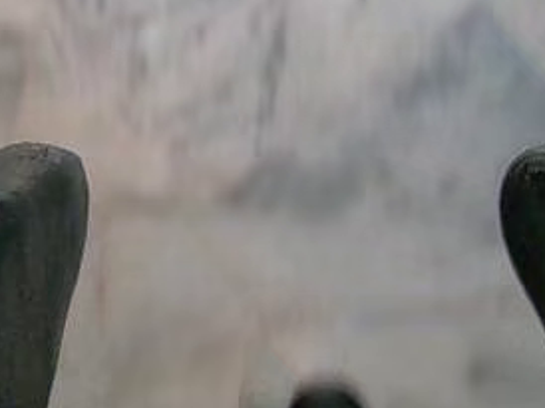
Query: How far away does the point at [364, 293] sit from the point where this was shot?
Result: About 654 millimetres from the camera.
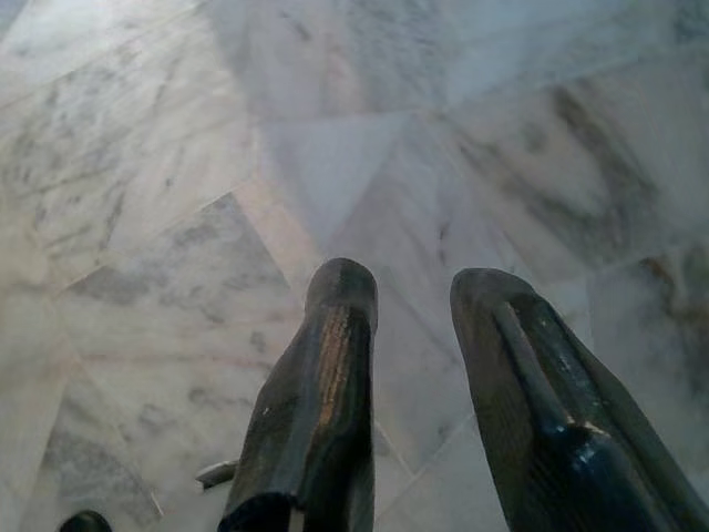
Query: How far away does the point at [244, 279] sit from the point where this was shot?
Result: About 665 millimetres from the camera.
